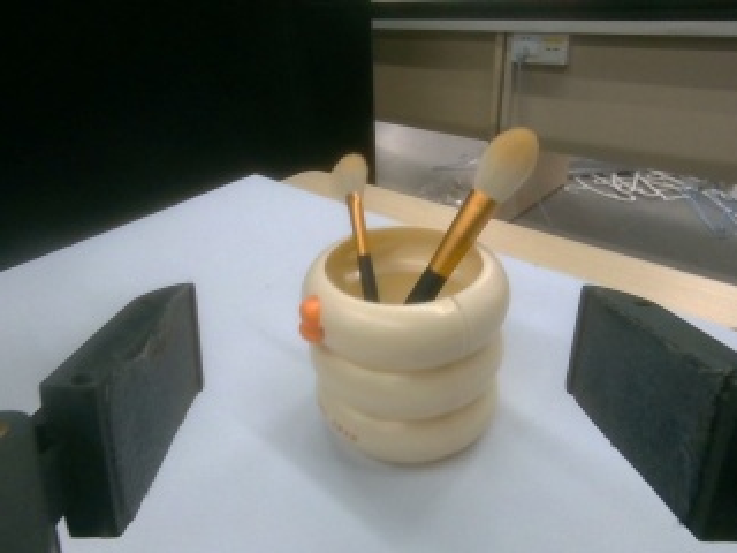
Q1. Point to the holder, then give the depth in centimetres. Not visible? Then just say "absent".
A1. x=406, y=344, 21.9 centimetres

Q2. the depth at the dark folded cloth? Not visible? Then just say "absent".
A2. absent

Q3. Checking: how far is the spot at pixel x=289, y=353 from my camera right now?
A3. 35.0 centimetres

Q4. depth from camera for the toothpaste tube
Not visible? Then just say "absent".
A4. absent

